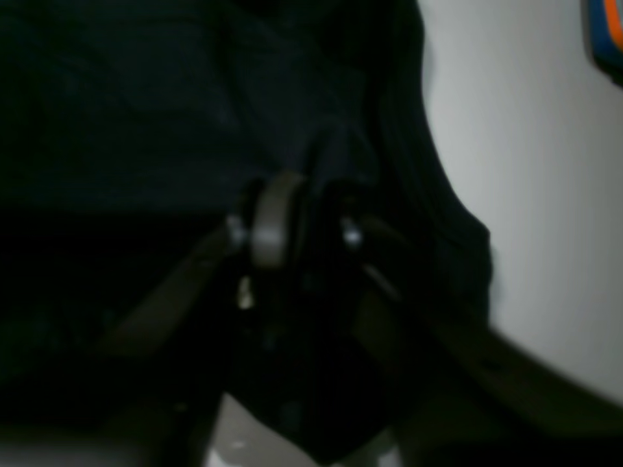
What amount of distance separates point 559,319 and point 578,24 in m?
0.214

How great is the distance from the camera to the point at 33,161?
0.138 m

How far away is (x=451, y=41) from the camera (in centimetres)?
22.1

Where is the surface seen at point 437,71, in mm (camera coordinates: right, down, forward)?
(75, -97, 213)

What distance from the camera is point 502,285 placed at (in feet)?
0.655

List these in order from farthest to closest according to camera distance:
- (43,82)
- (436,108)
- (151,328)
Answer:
(436,108), (43,82), (151,328)

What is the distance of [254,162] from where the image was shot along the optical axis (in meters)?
0.161

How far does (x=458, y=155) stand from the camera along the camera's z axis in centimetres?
20.6

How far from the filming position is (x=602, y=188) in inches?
9.22

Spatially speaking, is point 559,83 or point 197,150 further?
point 559,83

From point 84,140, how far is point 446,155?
0.590 ft

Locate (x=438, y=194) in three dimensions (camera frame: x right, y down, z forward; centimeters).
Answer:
(6.3, -1.9, 17.9)

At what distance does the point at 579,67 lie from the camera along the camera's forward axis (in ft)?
0.819

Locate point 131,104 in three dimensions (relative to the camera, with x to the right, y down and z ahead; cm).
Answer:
(-7.8, -5.6, 15.3)

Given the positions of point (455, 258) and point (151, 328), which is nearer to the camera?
point (151, 328)

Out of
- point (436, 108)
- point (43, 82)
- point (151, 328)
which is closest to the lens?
point (151, 328)

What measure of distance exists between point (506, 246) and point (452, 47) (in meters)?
0.125

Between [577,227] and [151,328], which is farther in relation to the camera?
[577,227]

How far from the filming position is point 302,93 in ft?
0.557

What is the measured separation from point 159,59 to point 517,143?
8.09 inches

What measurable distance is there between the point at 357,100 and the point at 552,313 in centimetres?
16.4

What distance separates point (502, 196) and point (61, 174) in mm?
223

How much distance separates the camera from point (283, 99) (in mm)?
168
